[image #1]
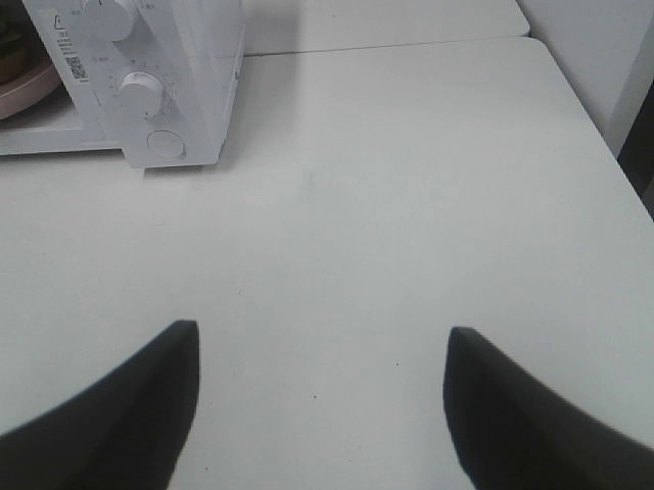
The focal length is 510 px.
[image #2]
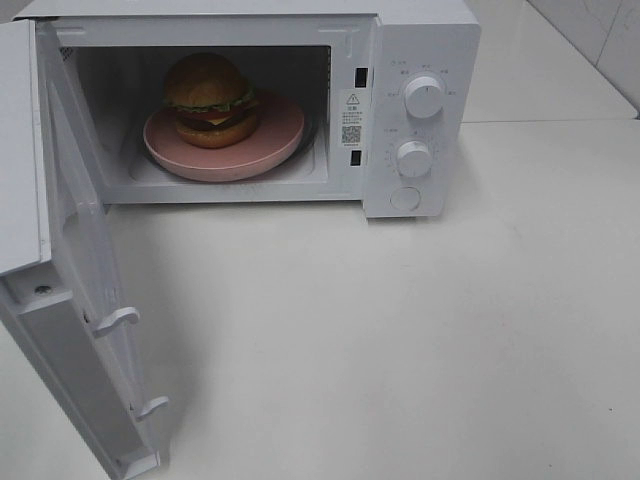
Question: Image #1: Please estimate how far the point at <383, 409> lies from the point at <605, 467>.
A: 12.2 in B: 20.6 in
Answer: A

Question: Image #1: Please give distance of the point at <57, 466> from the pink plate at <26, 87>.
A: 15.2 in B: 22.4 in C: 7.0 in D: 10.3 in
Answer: B

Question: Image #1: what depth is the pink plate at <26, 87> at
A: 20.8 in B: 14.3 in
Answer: A

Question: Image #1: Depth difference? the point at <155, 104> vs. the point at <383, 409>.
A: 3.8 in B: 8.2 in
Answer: A

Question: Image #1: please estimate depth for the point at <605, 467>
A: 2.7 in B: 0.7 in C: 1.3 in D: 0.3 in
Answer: A

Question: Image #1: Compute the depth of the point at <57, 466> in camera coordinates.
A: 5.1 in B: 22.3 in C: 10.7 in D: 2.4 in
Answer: D

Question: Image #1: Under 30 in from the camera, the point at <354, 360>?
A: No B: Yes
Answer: B

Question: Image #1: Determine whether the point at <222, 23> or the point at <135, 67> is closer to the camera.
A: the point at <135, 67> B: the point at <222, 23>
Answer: A

